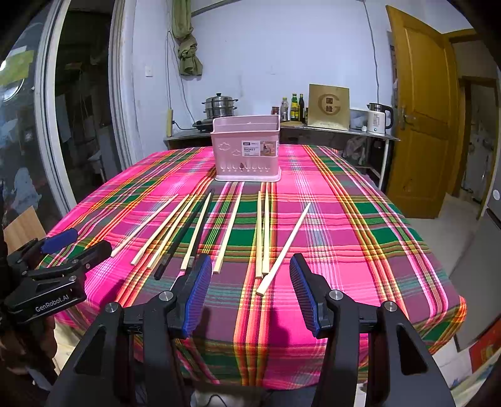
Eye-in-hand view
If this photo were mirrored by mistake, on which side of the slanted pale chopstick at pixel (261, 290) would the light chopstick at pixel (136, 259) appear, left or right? Right.
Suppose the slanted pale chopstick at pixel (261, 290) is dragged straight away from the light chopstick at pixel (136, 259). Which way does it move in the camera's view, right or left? Right.
